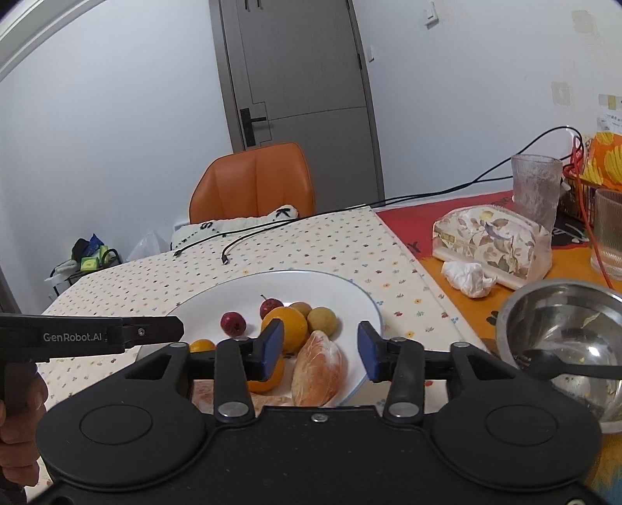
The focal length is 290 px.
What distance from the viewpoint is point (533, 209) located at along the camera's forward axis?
300 millimetres

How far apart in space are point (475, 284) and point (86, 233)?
2.30 metres

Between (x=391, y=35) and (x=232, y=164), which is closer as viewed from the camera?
(x=232, y=164)

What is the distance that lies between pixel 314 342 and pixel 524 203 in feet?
1.05

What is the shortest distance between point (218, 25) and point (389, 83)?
1103 mm

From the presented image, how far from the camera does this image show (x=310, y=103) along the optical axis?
1.58 metres

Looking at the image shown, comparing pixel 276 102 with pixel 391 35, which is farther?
pixel 276 102

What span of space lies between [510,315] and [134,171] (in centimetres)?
200.5

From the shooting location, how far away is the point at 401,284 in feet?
1.01

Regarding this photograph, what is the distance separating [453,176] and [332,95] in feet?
3.18

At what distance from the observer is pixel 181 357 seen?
0.08 metres

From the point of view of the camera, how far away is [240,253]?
0.49 m

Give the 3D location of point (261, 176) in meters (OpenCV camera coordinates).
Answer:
(-0.202, -0.277, 0.960)

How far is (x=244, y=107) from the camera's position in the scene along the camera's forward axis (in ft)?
5.00

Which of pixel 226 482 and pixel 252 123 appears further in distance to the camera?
pixel 252 123

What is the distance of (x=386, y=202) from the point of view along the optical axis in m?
0.60

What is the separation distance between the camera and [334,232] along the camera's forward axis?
499mm

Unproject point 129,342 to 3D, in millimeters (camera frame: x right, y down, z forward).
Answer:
(-107, 48, 132)

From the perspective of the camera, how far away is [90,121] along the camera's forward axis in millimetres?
1333

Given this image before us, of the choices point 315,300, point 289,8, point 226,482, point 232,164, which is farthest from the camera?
point 289,8

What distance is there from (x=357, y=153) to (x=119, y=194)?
1.60 metres

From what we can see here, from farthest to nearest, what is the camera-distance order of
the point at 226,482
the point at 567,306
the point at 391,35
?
the point at 391,35 > the point at 567,306 > the point at 226,482

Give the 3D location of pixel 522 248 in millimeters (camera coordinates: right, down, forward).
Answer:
(201, -8, 238)
